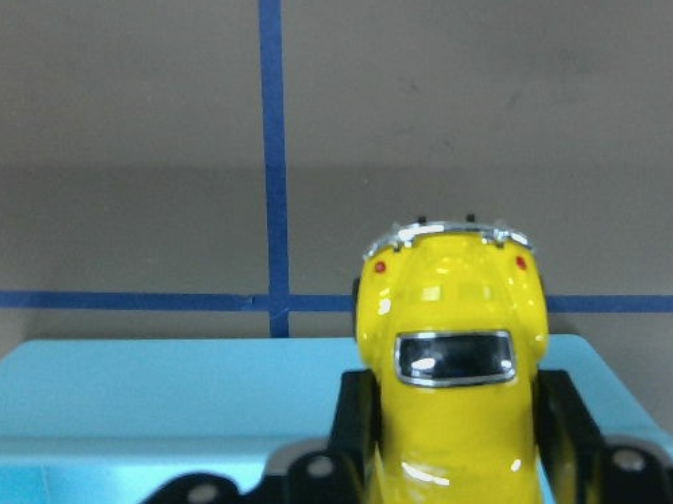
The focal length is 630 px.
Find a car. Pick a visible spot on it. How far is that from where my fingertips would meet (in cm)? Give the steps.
Where the fingertips would meet: at (454, 406), depth ≈ 16.0 cm
Car: at (452, 332), depth ≈ 14.0 cm
Ahead = object depth - fingertip depth = 14.0 - 16.0 = -2.0 cm
Right of the fingertips ≈ -0.2 cm
Down from the fingertips ≈ -2.4 cm
Distance = sqrt(ahead^2 + right^2 + down^2) = sqrt((-2.0)^2 + (-0.2)^2 + (-2.4)^2) = 3.1 cm
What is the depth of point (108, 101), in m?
0.294
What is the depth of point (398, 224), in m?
0.316
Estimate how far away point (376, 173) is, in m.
0.308
